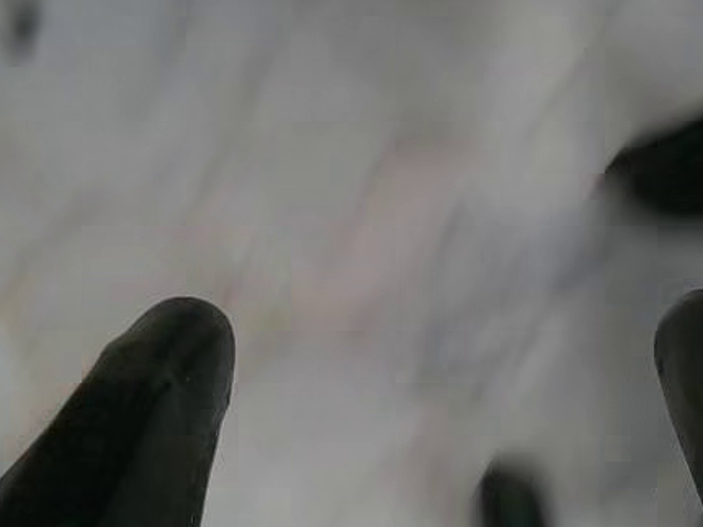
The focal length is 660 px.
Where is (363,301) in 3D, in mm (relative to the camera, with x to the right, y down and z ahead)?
(13, 38, 640)

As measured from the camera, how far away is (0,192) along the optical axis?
33.37 inches

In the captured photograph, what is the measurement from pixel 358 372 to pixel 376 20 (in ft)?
1.442

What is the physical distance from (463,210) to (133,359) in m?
0.597

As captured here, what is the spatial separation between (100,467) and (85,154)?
0.838m

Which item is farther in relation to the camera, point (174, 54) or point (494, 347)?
point (174, 54)

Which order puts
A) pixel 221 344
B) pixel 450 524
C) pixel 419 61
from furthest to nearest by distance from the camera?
pixel 419 61
pixel 450 524
pixel 221 344

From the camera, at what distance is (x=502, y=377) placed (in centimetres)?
63.2

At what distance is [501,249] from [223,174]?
0.315m

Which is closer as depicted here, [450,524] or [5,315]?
[450,524]

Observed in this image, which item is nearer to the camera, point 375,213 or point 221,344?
point 221,344

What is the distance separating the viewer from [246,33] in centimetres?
83.5

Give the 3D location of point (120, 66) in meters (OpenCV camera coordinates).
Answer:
(-0.285, -0.243, 0.851)

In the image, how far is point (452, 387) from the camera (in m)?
0.631

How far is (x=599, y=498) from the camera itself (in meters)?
0.615

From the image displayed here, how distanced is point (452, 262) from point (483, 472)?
206 millimetres

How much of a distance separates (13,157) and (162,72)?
216 mm

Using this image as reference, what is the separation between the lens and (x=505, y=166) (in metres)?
0.673

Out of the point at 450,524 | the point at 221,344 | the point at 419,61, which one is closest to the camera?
the point at 221,344

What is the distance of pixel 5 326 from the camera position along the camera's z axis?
2.562 feet

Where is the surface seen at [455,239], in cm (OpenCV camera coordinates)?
(10.3, -2.2, 64.6)

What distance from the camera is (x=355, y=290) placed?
2.106ft

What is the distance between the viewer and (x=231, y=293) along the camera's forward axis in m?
0.660
